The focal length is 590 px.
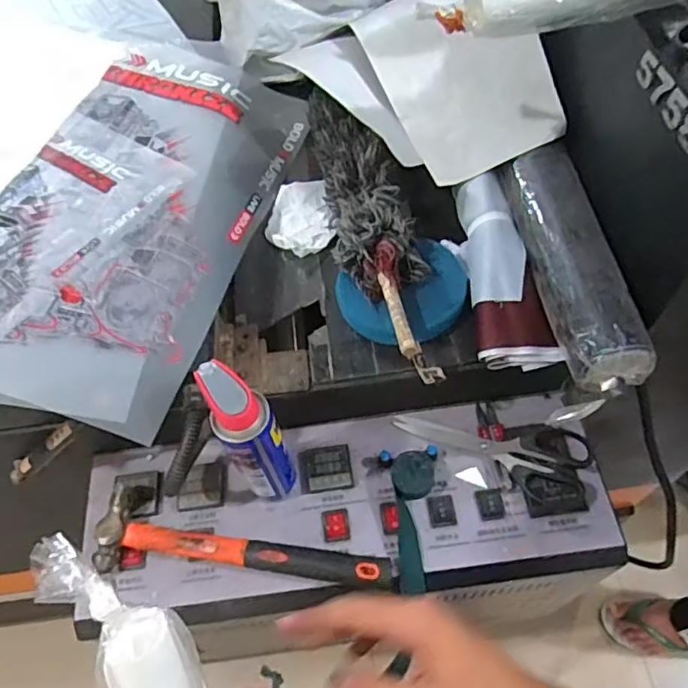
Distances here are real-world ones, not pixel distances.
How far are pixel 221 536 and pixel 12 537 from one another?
3.566ft

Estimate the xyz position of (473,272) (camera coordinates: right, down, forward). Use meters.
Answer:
(0.142, -0.078, 0.640)

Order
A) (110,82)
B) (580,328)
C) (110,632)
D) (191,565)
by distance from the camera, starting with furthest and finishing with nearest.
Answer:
(110,82) > (191,565) > (580,328) > (110,632)

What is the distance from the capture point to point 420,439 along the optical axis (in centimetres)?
64.5

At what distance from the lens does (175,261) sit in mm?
621

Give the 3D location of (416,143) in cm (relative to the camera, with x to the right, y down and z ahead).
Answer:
(8.7, -24.1, 70.3)

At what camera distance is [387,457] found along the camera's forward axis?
2.033 ft

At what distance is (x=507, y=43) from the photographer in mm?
690

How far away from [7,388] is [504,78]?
0.63 metres

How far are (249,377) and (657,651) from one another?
1198 millimetres

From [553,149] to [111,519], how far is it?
0.63 meters

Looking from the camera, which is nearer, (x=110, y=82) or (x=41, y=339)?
(x=41, y=339)

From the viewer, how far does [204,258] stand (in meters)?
0.63

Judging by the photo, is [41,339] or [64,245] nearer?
[41,339]

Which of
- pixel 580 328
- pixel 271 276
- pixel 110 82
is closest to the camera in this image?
pixel 580 328

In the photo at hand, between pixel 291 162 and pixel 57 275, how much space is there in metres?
0.35

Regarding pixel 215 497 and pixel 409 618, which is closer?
pixel 409 618

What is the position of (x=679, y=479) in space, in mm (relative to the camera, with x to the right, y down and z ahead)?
(877, 354, 1531)

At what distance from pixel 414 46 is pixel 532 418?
0.46m

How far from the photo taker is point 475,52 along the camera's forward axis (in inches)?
27.56

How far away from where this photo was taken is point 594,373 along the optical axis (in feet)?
1.78

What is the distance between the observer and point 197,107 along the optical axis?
770 millimetres

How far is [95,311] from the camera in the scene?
0.57 metres
